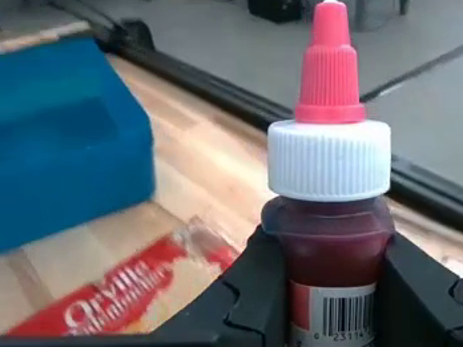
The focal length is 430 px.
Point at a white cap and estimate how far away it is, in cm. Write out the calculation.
Position in the image: (329, 157)
Opposite edges: (269, 160), (390, 160)
Apparent size = 390 − 269 = 121 px
Actual size ≈ 2.5 cm
Depth = focal length × actual size / apparent size = 430 × 2.5 / 121 = 8.9 cm
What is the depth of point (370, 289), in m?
0.087
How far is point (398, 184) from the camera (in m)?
0.339
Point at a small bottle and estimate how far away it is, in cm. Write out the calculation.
Position in the image: (329, 222)
Opposite edges: (263, 209), (386, 206)
Apparent size = √((386 − 263)² + (209 − 206)²) = 123 px
Actual size ≈ 2.6 cm
Depth = focal length × actual size / apparent size = 430 × 2.6 / 123 = 9.1 cm
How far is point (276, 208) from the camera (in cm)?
9.2
